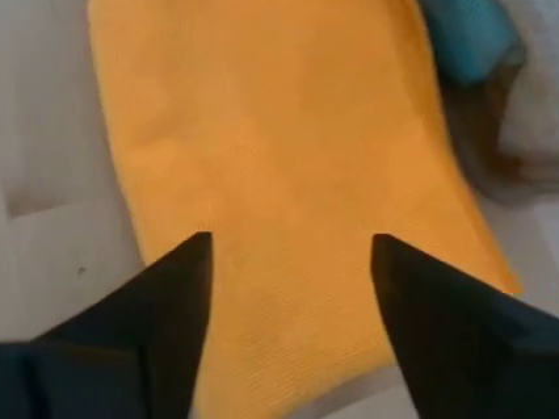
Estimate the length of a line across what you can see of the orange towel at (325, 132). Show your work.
True span ≈ 14.5 cm
Edge pixels: (129, 202), (437, 93)
Span in pixels = √((437 - 129)² + (202 - 93)²) = 327 px
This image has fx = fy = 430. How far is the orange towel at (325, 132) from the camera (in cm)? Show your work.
Depth = focal length · true span / span in pixels = 430 · 14.5 / 327 = 19.1 cm
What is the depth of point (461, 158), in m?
0.217
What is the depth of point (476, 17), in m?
0.182
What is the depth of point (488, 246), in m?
0.184
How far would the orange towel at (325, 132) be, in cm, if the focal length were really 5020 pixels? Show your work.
Depth = focal length · true span / span in pixels = 5020 · 14.5 / 327 = 222.6 cm
